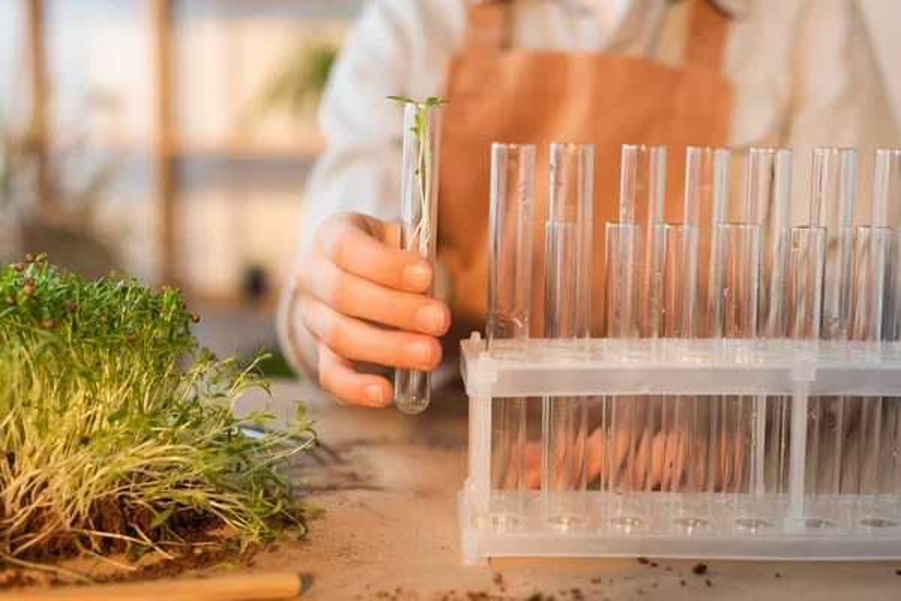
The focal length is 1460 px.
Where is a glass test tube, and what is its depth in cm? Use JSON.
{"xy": [566, 329], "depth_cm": 57.9}
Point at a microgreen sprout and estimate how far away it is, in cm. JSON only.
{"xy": [422, 170], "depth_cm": 57.9}
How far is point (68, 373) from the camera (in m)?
0.551
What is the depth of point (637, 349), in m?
0.571
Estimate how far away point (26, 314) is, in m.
0.543
